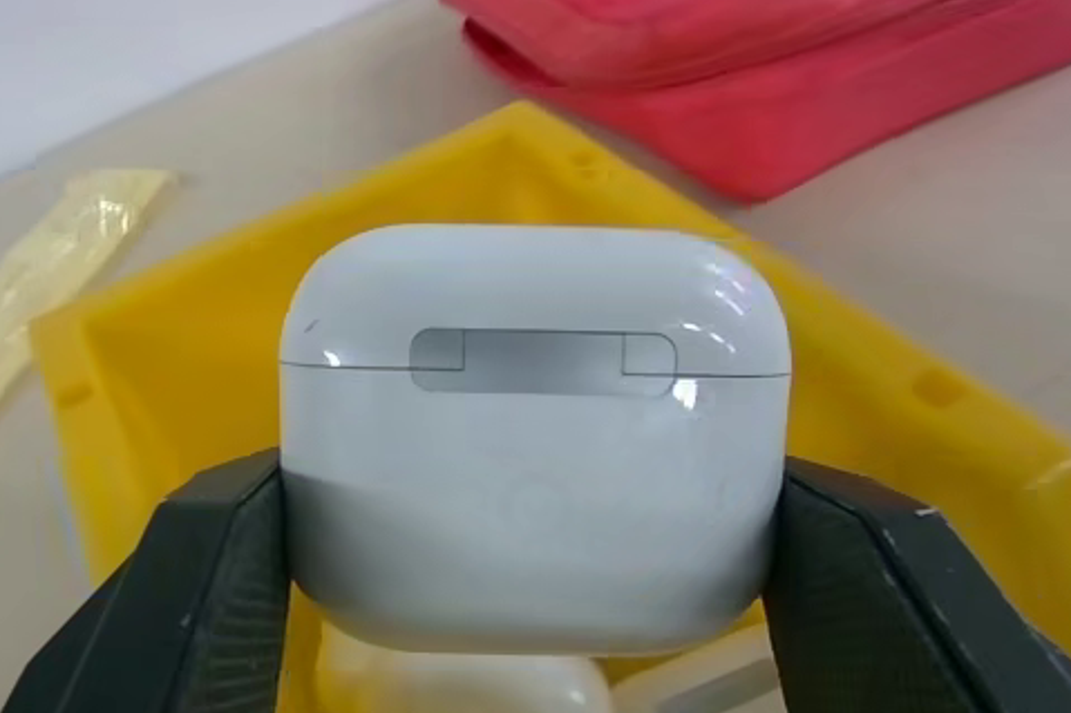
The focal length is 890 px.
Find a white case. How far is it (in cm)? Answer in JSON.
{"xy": [533, 423], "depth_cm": 8.6}
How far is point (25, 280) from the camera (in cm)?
39.6
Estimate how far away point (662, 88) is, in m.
0.303
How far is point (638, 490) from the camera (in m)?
0.086
